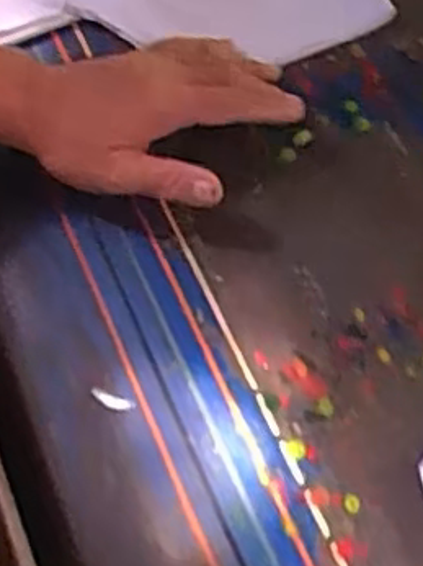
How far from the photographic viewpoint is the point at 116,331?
573 mm

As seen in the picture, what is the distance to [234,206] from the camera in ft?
1.969

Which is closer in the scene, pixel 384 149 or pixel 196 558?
pixel 196 558

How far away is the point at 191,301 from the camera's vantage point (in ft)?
1.902

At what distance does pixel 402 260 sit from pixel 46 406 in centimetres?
23.6

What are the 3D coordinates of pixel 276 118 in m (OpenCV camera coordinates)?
(0.042, -0.105, 0.587)

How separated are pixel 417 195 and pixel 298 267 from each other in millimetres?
95

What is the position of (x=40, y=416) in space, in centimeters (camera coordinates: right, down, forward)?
(-10.1, 7.7, 56.6)

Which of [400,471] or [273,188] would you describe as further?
[273,188]

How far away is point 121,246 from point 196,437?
4.92 inches

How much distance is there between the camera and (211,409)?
0.558 meters

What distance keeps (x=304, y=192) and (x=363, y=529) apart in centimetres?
20.7

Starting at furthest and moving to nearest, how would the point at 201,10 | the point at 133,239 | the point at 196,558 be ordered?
the point at 201,10 > the point at 133,239 > the point at 196,558

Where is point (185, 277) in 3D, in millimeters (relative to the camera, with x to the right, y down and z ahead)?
(-16, -4, 585)

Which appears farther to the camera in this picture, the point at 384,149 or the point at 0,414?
the point at 384,149

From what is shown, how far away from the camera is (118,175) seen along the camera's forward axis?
0.558 meters

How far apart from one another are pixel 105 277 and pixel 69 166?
74 millimetres

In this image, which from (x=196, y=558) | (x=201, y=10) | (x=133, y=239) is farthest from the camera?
(x=201, y=10)

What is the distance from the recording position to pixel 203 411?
21.97 inches

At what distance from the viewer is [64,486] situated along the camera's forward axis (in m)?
0.555

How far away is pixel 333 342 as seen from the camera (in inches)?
22.51

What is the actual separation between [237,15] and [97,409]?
11.38 inches

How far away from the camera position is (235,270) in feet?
1.923
